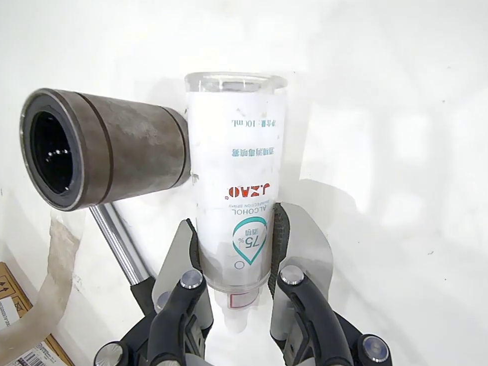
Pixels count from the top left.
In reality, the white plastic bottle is 0.032 meters wide.
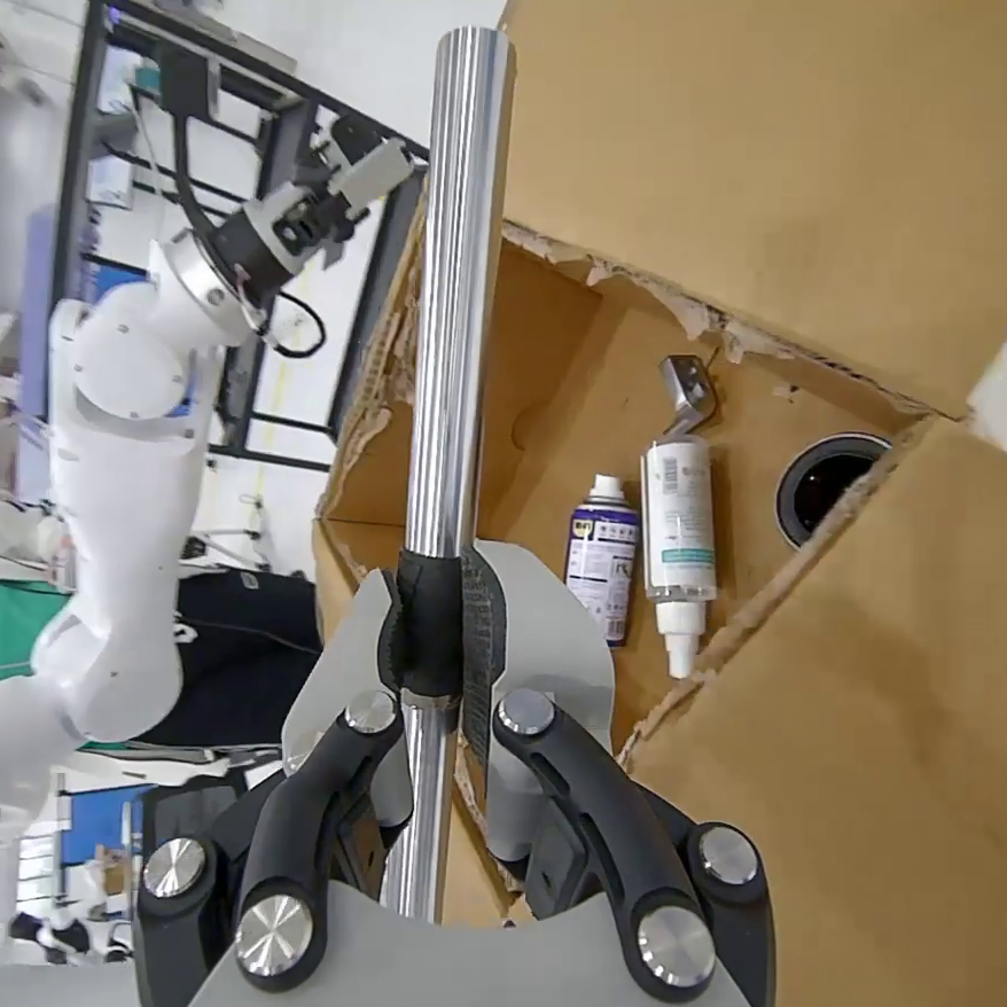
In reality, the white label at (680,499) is 0.037 meters wide.
